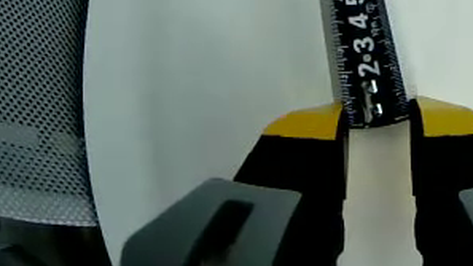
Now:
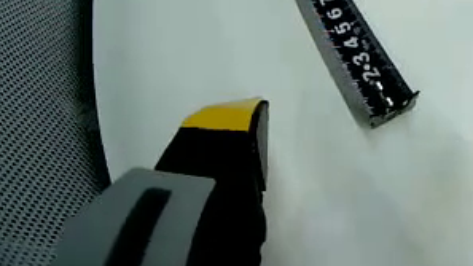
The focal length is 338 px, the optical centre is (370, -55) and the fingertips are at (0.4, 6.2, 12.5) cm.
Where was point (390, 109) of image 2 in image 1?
[375, 120]
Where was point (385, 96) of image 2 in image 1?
[375, 102]
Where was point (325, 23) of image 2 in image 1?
out of view
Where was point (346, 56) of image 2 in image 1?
[346, 37]
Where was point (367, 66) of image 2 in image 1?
[367, 56]
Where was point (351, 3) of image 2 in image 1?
out of view
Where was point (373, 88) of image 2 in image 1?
[364, 88]
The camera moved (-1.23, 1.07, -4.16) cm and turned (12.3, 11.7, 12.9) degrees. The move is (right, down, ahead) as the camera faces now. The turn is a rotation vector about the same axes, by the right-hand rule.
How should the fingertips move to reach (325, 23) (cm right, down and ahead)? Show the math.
Match in image 1: out of view, so can't triangulate
Depth by eye ~ 17.5 cm
Right of the camera = (x - centre x) * depth / focal length = (325 - 370) * 17.5 / 338 = -2.3 cm
Down from the camera = (y - centre y) * depth / focal length = (23 - (-55)) * 17.5 / 338 = 4.0 cm
From the fingertips = (right, down, depth) - fingertips = (-2.3, 4.0, 17.5) - (0.4, 6.2, 12.5) = (-2.7, -2.2, 5.0) cm
Between the fingers? no
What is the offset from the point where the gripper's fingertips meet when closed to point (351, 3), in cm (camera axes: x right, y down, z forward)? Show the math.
Match in image 1: out of view, so can't triangulate
Depth by eye ~ 18.2 cm
Right of the camera = (x - centre x) * depth / focal length = (351 - 370) * 18.2 / 338 = -1.0 cm
Down from the camera = (y - centre y) * depth / focal length = (3 - (-55)) * 18.2 / 338 = 3.1 cm
From the fingertips = (right, down, depth) - fingertips = (-1.0, 3.1, 18.2) - (0.4, 6.2, 12.5) = (-1.4, -3.1, 5.7) cm
Between the fingers? no
